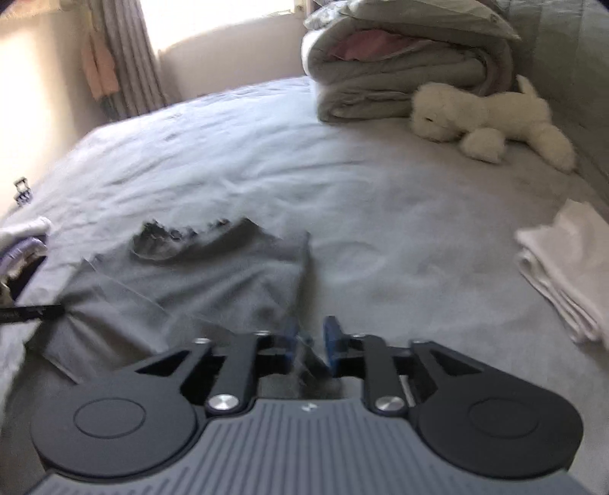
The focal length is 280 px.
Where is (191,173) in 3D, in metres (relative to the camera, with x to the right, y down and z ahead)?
(-0.209, -0.144, 0.467)

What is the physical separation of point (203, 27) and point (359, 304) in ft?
8.405

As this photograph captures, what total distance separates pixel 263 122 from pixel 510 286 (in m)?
0.624

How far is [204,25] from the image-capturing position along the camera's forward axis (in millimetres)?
1658

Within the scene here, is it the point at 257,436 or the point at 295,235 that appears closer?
the point at 257,436

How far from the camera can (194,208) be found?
0.371m

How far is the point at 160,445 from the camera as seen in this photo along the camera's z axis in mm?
39

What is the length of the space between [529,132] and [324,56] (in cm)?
42.5

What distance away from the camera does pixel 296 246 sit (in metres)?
0.270

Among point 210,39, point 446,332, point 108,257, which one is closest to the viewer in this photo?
point 446,332

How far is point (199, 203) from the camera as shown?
1.240ft

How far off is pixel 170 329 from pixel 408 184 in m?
0.311

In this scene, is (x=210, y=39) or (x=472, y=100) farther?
(x=210, y=39)

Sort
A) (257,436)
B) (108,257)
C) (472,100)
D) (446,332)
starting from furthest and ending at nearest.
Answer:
1. (472,100)
2. (108,257)
3. (446,332)
4. (257,436)

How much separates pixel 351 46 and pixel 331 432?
62.5 cm

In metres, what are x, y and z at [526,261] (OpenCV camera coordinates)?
(0.208, 0.008, 0.208)

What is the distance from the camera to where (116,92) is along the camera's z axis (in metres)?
1.763

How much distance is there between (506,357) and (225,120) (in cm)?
82.6

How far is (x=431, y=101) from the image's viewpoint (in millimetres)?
388

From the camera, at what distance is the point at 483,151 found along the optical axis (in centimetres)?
34.5

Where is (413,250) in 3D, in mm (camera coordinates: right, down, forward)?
(101, -2, 254)

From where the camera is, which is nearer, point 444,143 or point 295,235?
point 295,235

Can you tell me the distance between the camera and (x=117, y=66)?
160.7 cm
